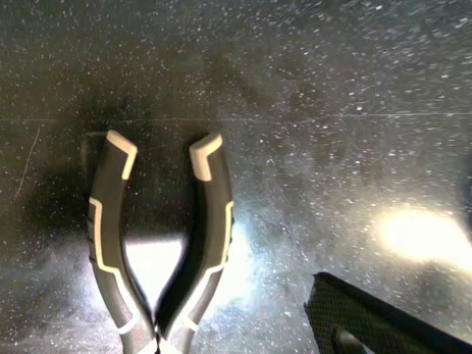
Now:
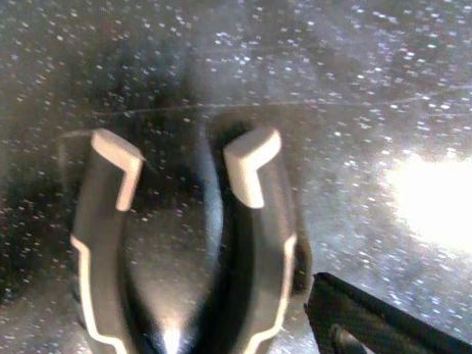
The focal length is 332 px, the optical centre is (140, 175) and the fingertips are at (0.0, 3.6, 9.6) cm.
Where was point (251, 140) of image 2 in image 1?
[205, 139]
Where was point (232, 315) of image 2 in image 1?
[194, 260]
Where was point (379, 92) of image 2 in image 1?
[285, 116]
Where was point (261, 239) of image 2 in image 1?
[211, 201]
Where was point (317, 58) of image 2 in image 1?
[246, 93]
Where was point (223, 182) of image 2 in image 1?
[188, 169]
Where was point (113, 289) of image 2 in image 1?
[116, 234]
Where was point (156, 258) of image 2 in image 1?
[143, 222]
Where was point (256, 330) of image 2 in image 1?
[208, 265]
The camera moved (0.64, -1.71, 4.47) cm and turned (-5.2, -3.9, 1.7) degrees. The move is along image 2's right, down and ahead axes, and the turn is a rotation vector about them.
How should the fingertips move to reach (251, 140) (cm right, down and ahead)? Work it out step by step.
Match in image 1: (205, 139)
Lens distortion: small
With the camera's turn undone = (205, 139) rotated by (5.2, 3.9, -1.7) degrees = (228, 105)
Disparity in y = 105 - 140 = -35 px
Pixels from centre = 105 - 175 = -70 px
Depth = (focal length × move down - pixels from centre × move ahead) / disparity = (332 × (-1.71) - (-70) × 4.47) / (-35) = (-567.72 - (-312.9)) / (-35) = -254.82 / (-35) = 7.3 cm
Right of the camera = (x - centre x) × depth / focal length = (251 - 140) × 7.3 / 332 = 2.4 cm
Down from the camera = (y - centre y) × depth / focal length = (140 - 175) × 7.3 / 332 = -0.8 cm
Offset = (right, down, depth) - fingertips = (2.4, -0.8, 7.3) - (0.0, 3.6, 9.6) = (2.4, -4.4, -2.3) cm
Is that point where the fingertips would close? no
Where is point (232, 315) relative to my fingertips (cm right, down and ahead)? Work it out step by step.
Match in image 1: (194, 260)
Lens distortion: small
With the camera's turn undone = (194, 260) rotated by (5.2, 3.9, -1.7) degrees = (218, 228)
Disparity in y = 228 - 315 = -87 px
Pixels from centre = 228 - 175 = 53 px
Depth = (focal length × move down - pixels from centre × move ahead) / disparity = (332 × (-1.71) - 53 × 4.47) / (-87) = (-567.72 - 236.91) / (-87) = -804.63 / (-87) = 9.2 cm
Right of the camera = (x - centre x) × depth / focal length = (232 - 140) × 9.2 / 332 = 2.5 cm
Down from the camera = (y - centre y) × depth / focal length = (315 - 175) × 9.2 / 332 = 3.9 cm
Offset = (right, down, depth) - fingertips = (2.5, 3.9, 9.2) - (0.0, 3.6, 9.6) = (2.5, 0.3, -0.4) cm
Is that point where the fingertips would close? maybe
